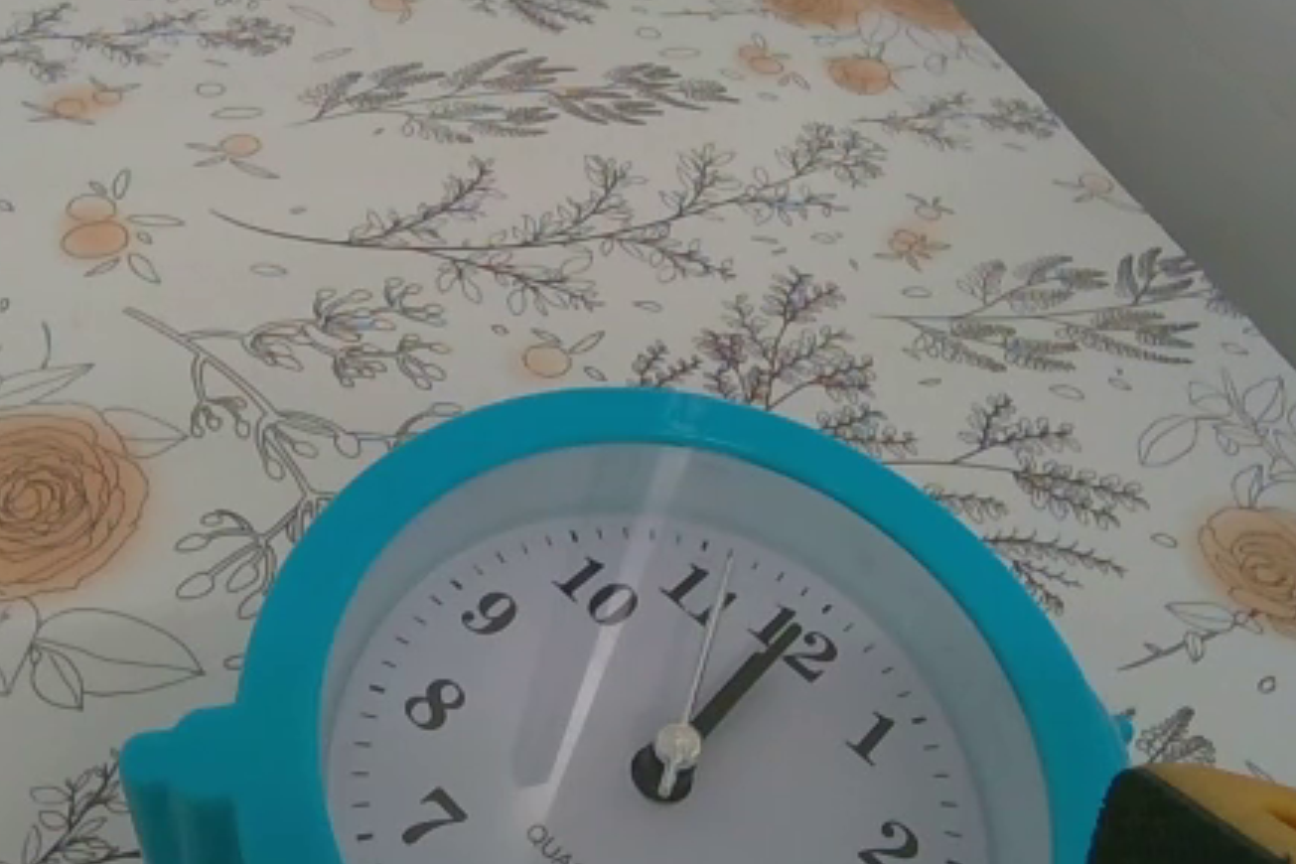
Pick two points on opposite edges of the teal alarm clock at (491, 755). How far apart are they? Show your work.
True size ≈ 11.6 cm
Opposite edges: (123, 755), (1121, 755)
Size in pixels = 1121 - 123 = 998 px
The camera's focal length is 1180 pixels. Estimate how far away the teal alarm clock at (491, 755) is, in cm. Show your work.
Distance = focal length * true size / size in pixels = 1180 * 11.6 / 998 = 13.7 cm
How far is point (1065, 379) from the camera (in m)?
0.244
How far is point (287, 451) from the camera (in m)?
0.207
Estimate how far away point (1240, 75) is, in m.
0.369
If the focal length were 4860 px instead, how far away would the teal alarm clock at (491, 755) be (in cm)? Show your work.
Distance = focal length * true size / size in pixels = 4860 * 11.6 / 998 = 56.5 cm
